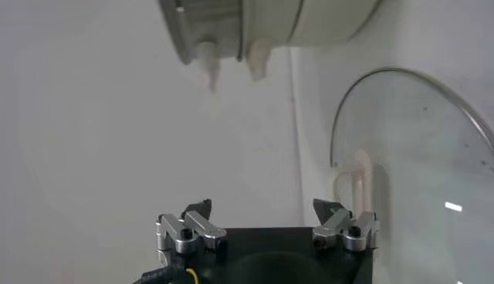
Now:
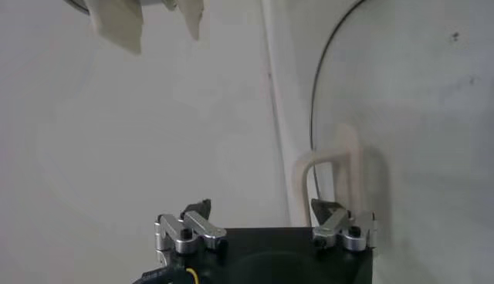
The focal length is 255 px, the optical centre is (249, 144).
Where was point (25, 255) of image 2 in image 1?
[82, 242]
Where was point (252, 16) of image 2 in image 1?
[280, 53]
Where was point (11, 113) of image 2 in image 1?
[82, 123]
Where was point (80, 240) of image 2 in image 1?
[127, 232]
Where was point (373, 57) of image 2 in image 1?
[380, 109]
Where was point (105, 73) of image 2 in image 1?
[158, 94]
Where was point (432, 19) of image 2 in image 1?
[414, 97]
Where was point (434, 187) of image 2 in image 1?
[415, 192]
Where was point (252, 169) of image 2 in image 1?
[273, 178]
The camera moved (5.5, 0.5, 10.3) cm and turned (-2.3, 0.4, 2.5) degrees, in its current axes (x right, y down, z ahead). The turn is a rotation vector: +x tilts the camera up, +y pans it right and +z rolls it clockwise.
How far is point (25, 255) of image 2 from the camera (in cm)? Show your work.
Match in image 1: (82, 242)
Lens distortion: small
Without the rotation = (82, 242) rotated by (2.3, -0.4, -2.5) degrees = (86, 238)
Parallax in x = 86 - 25 = 61 px
Pixels from centre = 86 - 249 = -163 px
Depth = (focal length * move right - pixels from centre * move ahead) / parallax = (255 * 5.5 - (-163) * 10.3) / 61 = (1402.5 - (-1678.9)) / 61 = 3081.4 / 61 = 50.5 cm
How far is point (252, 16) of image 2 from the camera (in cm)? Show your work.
Match in image 1: (280, 53)
Lens distortion: small
Without the rotation = (280, 53) rotated by (2.3, -0.4, -2.5) degrees = (274, 40)
Parallax in y = 40 - 16 = 24 px
Pixels from centre = 40 - 144 = -104 px
Depth = (focal length * move down - pixels from centre * move ahead) / parallax = (255 * 0.5 - (-104) * 10.3) / 24 = (127.5 - (-1071.2)) / 24 = 1198.7 / 24 = 49.9 cm
